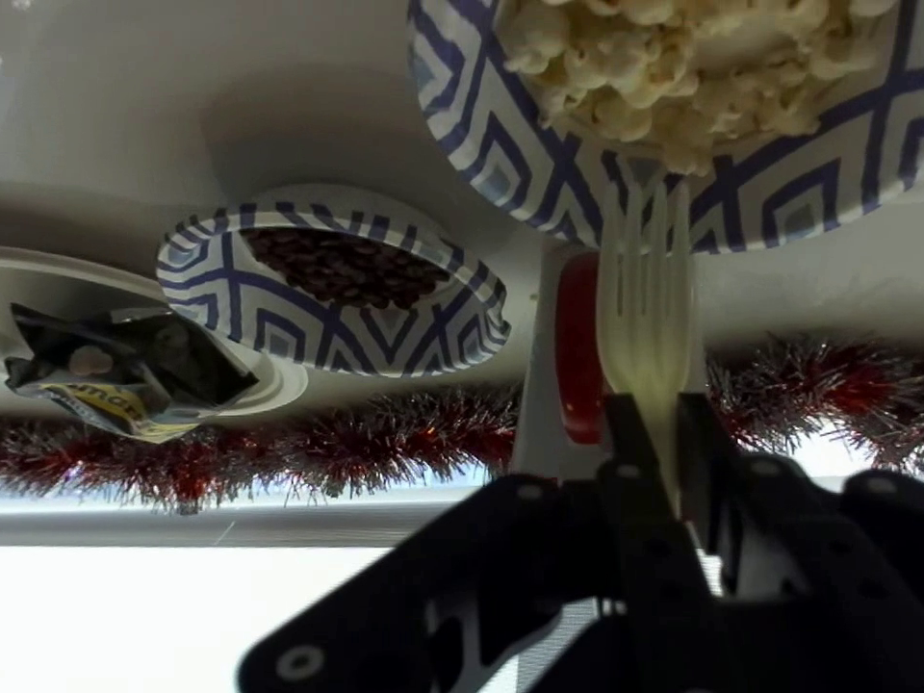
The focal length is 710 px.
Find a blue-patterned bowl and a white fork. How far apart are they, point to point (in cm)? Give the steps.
Blue-patterned bowl: at (436, 338), depth ~ 35.6 cm
White fork: at (646, 304), depth ~ 17.9 cm
Gap across the image ~ 7.8 cm
Depth gap = 35.6 - 17.9 = 17.7 cm
Total distance = sqrt(gap across the image**2 + depth gap**2) = sqrt(7.8**2 + 17.7**2) = 19.3 cm
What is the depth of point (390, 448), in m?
0.509
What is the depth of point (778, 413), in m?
0.393
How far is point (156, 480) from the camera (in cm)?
61.8
